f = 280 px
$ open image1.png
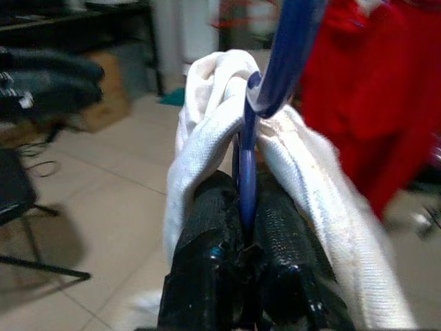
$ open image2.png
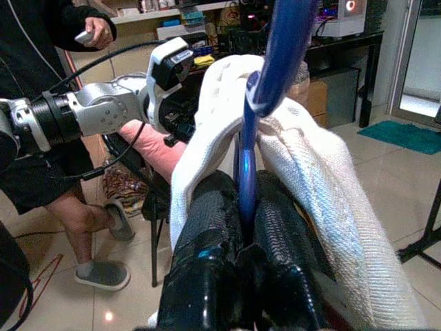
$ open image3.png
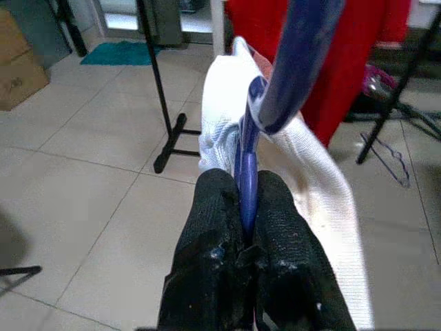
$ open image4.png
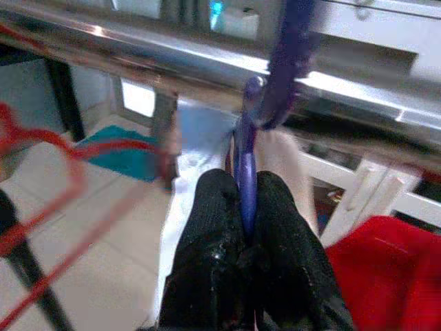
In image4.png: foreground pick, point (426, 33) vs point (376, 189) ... Point (426, 33).
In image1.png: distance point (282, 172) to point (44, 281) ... 1132 mm.
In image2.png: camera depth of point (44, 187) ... 883 mm.
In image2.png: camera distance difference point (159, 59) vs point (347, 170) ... 209 mm.
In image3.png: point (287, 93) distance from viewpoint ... 72 mm.
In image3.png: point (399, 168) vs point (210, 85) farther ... Point (399, 168).
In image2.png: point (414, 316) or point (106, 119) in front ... Point (414, 316).
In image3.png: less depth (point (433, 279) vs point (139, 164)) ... Point (433, 279).
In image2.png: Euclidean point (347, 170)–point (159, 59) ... 260 mm.
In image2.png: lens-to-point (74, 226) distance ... 969 mm.
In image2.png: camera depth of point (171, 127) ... 346 mm.
